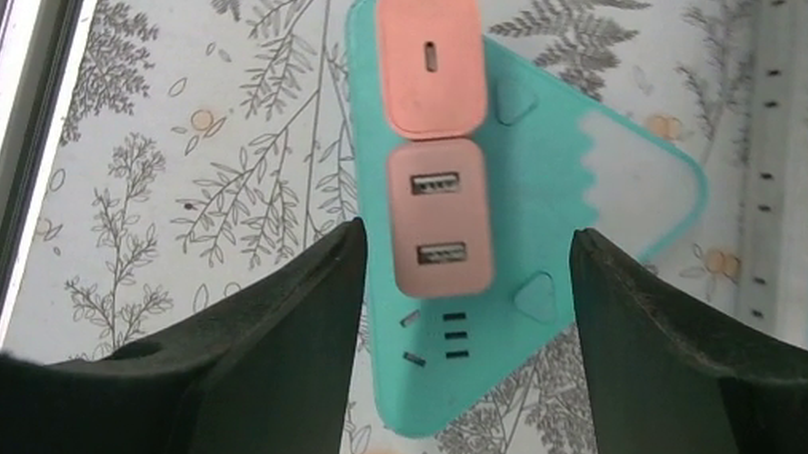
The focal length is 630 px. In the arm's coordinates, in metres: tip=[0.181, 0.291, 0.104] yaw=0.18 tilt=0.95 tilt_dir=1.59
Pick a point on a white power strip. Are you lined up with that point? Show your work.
White power strip: at (797, 99)
Going straight down, the gripper lands at: (459, 237)
Gap right in the picture ≈ 0.141 m
Gap up in the picture ≈ 0.049 m
Picture right, in the arm's axes = (cos(yaw), sin(yaw)) = (cos(0.18), sin(0.18)) = (0.984, 0.179)
Picture up, in the arm's axes = (-sin(yaw), cos(yaw)) = (-0.179, 0.984)
Move = gap right × picture right + gap up × picture up = 0.141 × (0.984, 0.179) + 0.049 × (-0.179, 0.984) = (0.130, 0.073) m
New position = tip + move = (0.181, 0.291) + (0.130, 0.073) = (0.311, 0.364) m
Length of the move = √(0.130² + 0.073²) = 0.149 m
Lined up (within 0.02 m)? 0.149 ≥ 0.02, so no
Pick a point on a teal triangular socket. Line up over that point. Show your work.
Teal triangular socket: at (615, 188)
Going straight down, the gripper lands at: (459, 237)
Gap right in the picture ≈ 0.058 m
Gap up in the picture ≈ 0.014 m
Picture right, in the arm's axes = (cos(yaw), sin(yaw)) = (cos(0.18), sin(0.18)) = (0.984, 0.179)
Picture up, in the arm's axes = (-sin(yaw), cos(yaw)) = (-0.179, 0.984)
Move = gap right × picture right + gap up × picture up = 0.058 × (0.984, 0.179) + 0.014 × (-0.179, 0.984) = (0.055, 0.024) m
New position = tip + move = (0.181, 0.291) + (0.055, 0.024) = (0.236, 0.315) m
Length of the move = √(0.055² + 0.024²) = 0.060 m
Already lined up (within 0.02 m)? 0.060 ≥ 0.02, so no
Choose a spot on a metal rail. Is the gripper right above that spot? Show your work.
Metal rail: at (42, 19)
Going straight down, the gripper lands at: (459, 237)
Gap right in the picture ≈ -0.132 m
Gap up in the picture ≈ 0.072 m
Picture right, in the arm's axes = (cos(yaw), sin(yaw)) = (cos(0.18), sin(0.18)) = (0.984, 0.179)
Picture up, in the arm's axes = (-sin(yaw), cos(yaw)) = (-0.179, 0.984)
Move = gap right × picture right + gap up × picture up = -0.132 × (0.984, 0.179) + 0.072 × (-0.179, 0.984) = (-0.143, 0.047) m
New position = tip + move = (0.181, 0.291) + (-0.143, 0.047) = (0.038, 0.338) m
Length of the move = √((-0.143)² + 0.047²) = 0.151 m
Lined up (within 0.02 m)? 0.151 ≥ 0.02, so no
